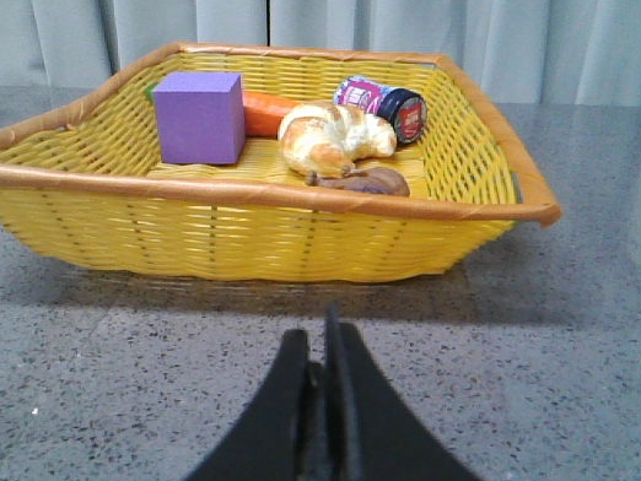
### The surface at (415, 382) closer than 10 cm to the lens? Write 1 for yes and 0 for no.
0

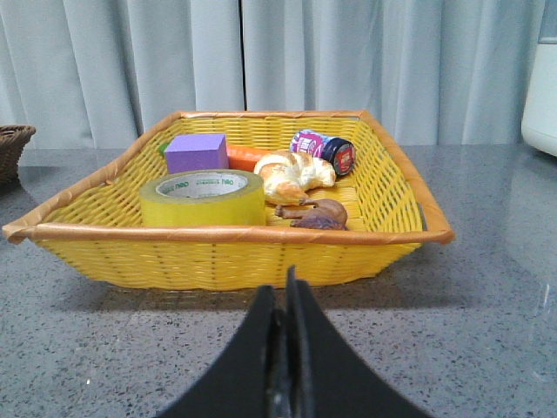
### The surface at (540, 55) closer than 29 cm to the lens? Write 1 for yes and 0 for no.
0

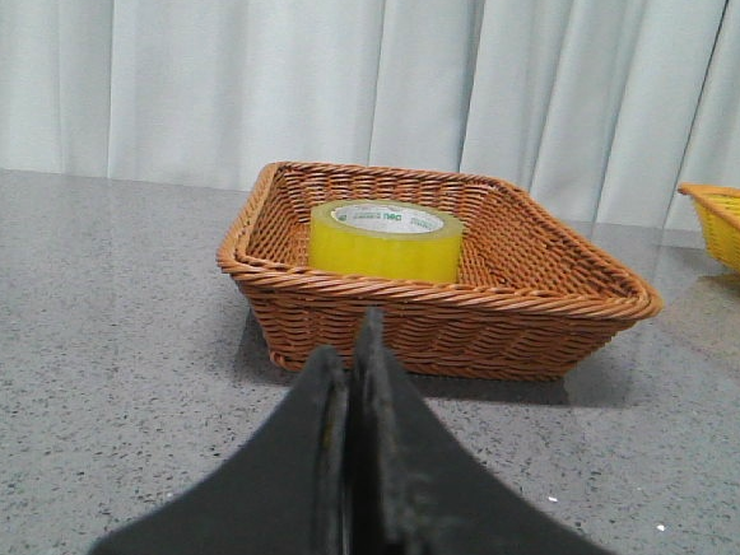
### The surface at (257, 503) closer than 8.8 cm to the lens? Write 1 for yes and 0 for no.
1

